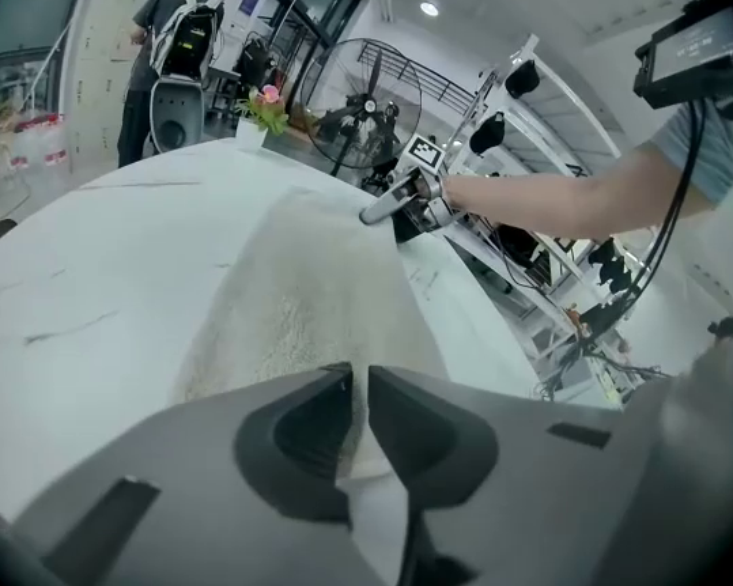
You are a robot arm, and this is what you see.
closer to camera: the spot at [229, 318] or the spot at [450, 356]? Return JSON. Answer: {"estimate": "spot at [229, 318]"}
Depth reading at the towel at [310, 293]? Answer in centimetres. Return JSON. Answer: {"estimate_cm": 16.3}
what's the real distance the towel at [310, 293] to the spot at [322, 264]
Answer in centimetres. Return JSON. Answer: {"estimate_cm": 5.4}
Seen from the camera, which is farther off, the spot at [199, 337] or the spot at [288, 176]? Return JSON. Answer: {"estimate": "spot at [288, 176]"}
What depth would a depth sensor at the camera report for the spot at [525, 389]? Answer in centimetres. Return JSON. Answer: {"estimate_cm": 24.8}
